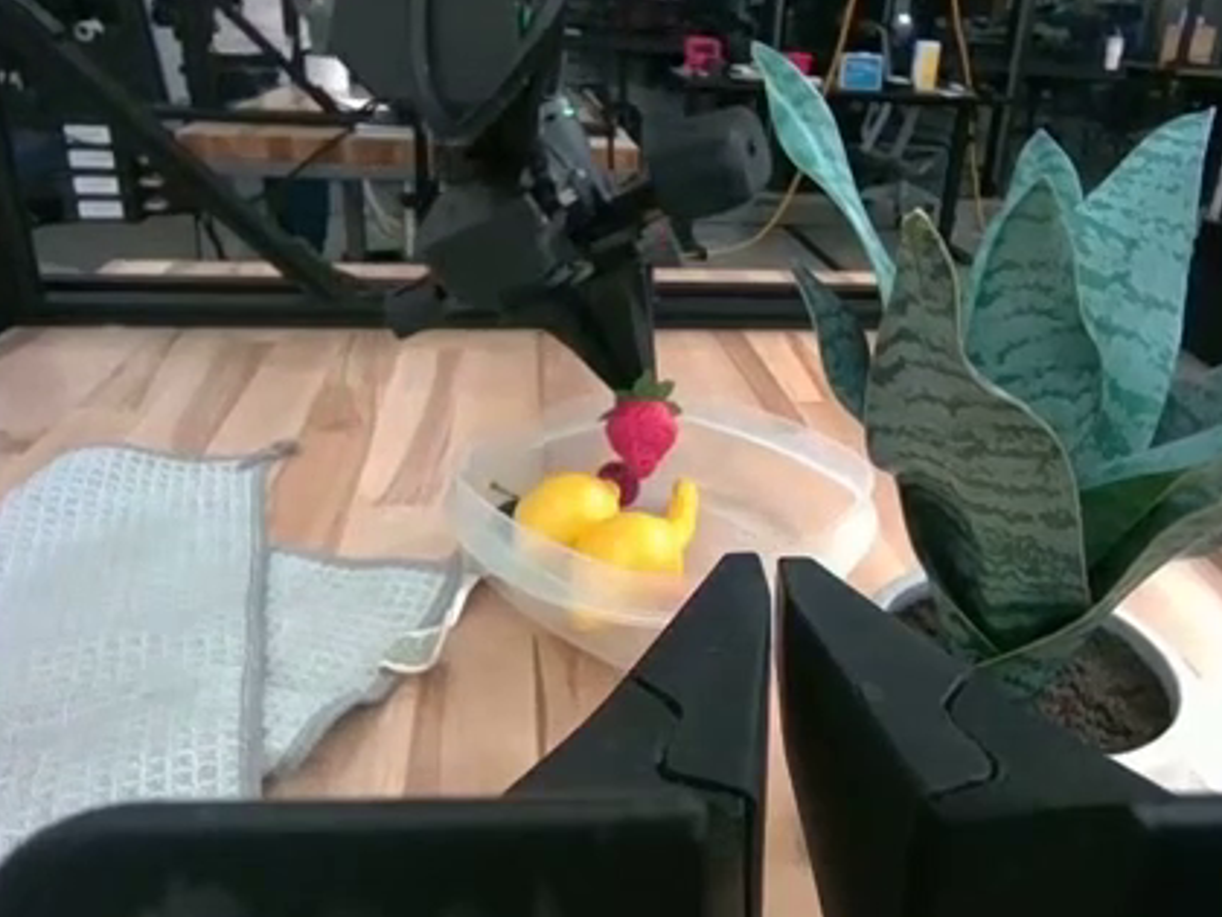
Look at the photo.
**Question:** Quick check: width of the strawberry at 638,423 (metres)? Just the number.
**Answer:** 0.03

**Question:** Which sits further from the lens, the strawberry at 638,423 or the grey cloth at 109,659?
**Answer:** strawberry

